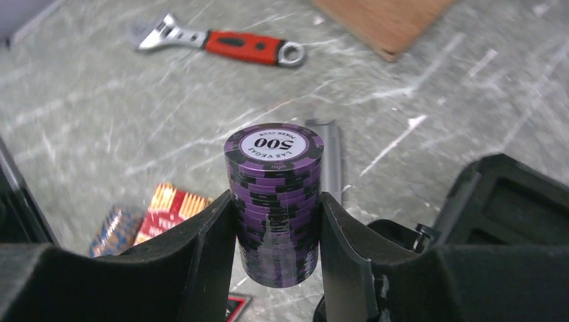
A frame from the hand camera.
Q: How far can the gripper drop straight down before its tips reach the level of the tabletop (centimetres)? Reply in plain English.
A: To bring its tips level with the tabletop, the hand must descend 17.8 cm.
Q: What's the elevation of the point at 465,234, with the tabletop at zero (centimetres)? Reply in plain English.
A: Measured up from the tabletop, the point at 465,234 is at 5.3 cm.
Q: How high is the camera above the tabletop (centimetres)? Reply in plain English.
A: The camera is 32.5 cm above the tabletop.
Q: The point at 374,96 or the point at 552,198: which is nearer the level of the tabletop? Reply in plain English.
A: The one that's lower is the point at 374,96.
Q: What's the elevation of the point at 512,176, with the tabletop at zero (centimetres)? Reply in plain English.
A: The point at 512,176 is 5.2 cm above the tabletop.
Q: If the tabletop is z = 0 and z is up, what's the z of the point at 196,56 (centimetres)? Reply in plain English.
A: Measured up from the tabletop, the point at 196,56 is at 0.0 cm.
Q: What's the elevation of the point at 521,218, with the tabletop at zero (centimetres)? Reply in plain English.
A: Relative to the tabletop, the height of the point at 521,218 is 3.1 cm.
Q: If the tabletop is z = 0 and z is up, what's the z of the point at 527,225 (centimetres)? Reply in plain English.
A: Measured up from the tabletop, the point at 527,225 is at 3.0 cm.
